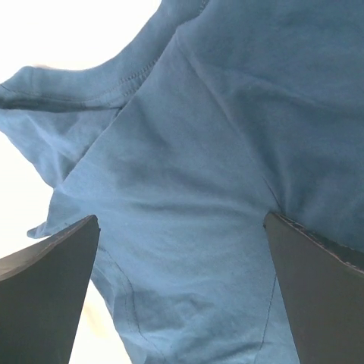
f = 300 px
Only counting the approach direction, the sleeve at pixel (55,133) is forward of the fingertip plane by 6.5cm.
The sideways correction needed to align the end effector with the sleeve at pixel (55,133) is 8.2cm left.
